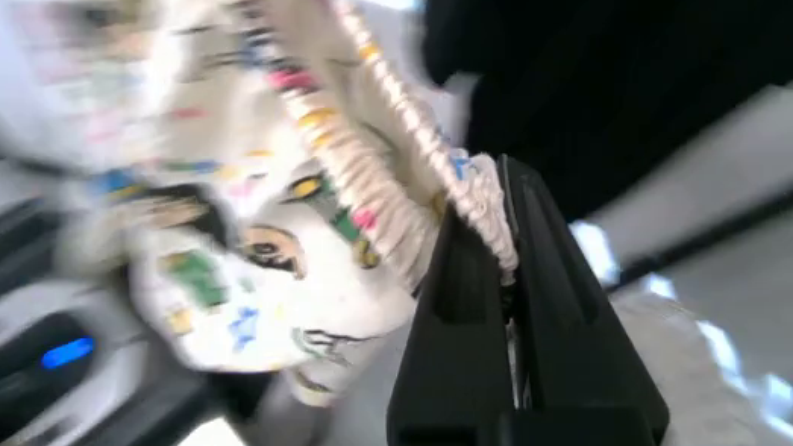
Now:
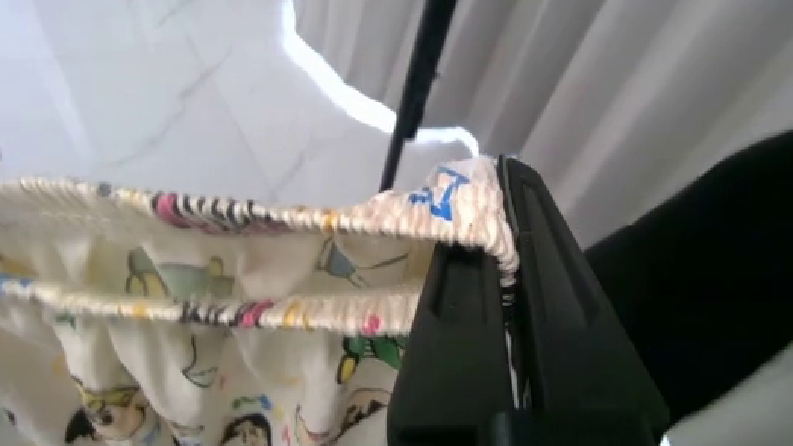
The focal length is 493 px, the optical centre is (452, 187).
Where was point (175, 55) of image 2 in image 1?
out of view
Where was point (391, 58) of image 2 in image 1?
out of view
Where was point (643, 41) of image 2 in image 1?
out of view
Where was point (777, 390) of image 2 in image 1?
[673, 184]
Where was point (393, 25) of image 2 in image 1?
out of view
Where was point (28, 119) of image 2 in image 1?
out of view
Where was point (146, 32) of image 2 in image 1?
out of view
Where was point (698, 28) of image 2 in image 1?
out of view
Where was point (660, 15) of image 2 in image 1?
out of view
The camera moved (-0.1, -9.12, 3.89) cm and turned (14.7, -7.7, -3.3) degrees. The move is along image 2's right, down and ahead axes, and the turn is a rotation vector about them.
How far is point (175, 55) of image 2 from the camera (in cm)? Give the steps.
In image 1: out of view, so can't triangulate
Estimated depth: about 136.8 cm
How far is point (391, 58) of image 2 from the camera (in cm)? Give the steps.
In image 1: out of view, so can't triangulate
Estimated depth: about 150.1 cm
